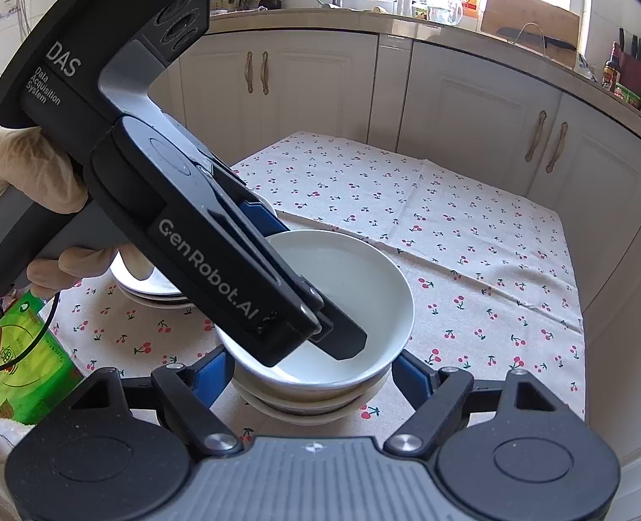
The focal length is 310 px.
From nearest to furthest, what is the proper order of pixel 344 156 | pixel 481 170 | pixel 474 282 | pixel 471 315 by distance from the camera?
1. pixel 471 315
2. pixel 474 282
3. pixel 344 156
4. pixel 481 170

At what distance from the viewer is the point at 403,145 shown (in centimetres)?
78.4

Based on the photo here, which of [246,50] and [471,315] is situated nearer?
[471,315]

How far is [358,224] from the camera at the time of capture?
1.268 feet

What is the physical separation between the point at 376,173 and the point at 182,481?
1.665ft

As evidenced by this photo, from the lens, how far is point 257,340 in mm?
78

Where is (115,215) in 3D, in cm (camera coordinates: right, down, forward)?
(-5.1, -1.2, 6.6)

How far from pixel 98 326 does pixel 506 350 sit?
39.6cm

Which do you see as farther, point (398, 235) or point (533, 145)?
point (533, 145)

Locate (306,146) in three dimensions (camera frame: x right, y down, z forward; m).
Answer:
(-0.025, -0.216, 0.568)

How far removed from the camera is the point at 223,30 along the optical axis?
2.438ft

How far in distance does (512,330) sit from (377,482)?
0.961 ft

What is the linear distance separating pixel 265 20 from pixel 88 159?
884 mm

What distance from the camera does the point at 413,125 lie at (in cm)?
73.7

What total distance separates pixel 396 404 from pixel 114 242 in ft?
0.693

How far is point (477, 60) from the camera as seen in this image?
1.815 ft

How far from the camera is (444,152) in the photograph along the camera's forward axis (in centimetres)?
74.0

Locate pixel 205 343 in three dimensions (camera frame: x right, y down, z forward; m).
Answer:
(-0.097, 0.069, 0.247)

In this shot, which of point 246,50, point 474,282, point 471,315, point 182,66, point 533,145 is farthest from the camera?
point 182,66

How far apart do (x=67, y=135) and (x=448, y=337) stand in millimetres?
295

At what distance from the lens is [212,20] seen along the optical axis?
2.371ft

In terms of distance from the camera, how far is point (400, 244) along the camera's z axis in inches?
14.24

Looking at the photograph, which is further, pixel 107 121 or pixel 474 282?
pixel 474 282
